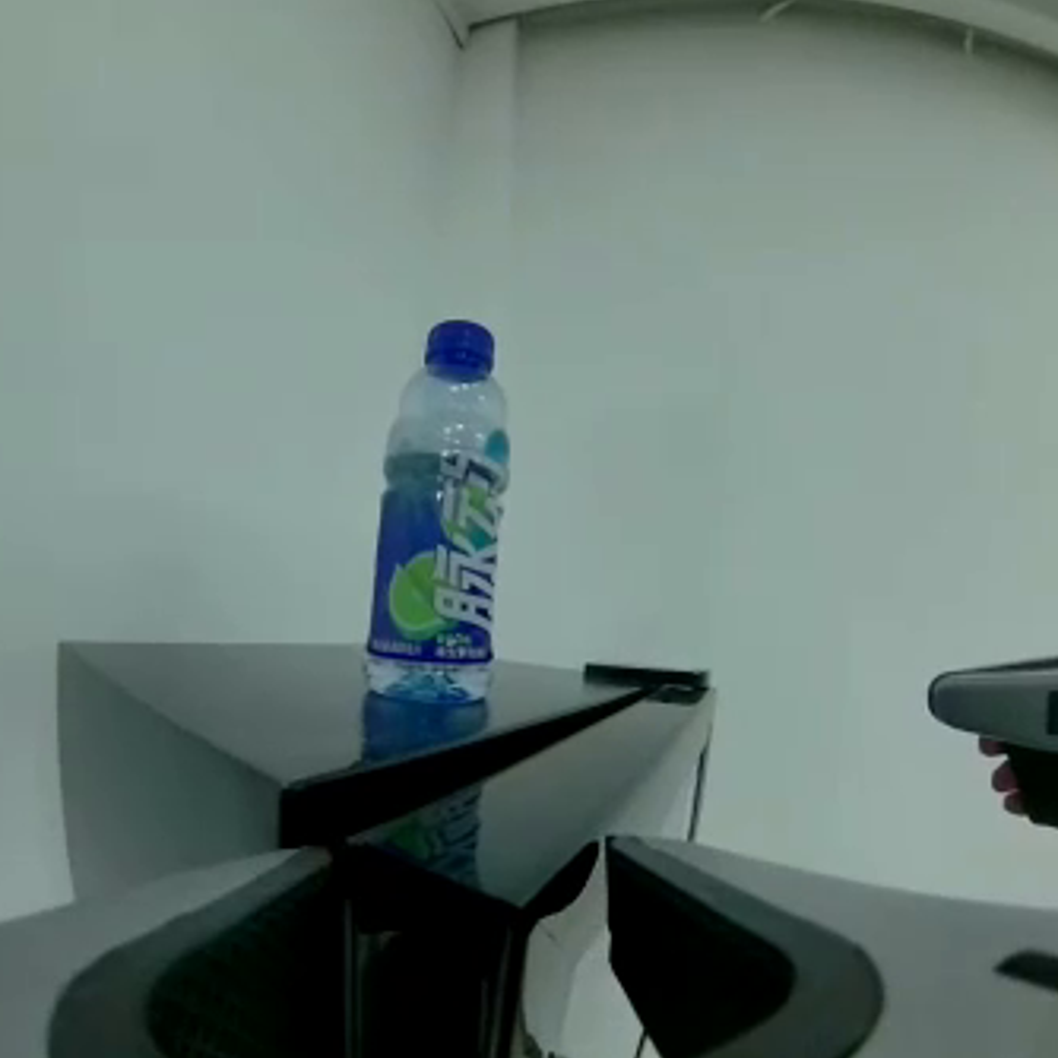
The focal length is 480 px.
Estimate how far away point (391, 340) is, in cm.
74.6
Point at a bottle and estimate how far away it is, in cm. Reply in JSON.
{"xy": [448, 441], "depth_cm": 23.2}
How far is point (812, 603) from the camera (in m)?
0.65
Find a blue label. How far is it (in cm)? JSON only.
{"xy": [435, 552], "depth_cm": 23.0}
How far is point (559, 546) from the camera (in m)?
0.80
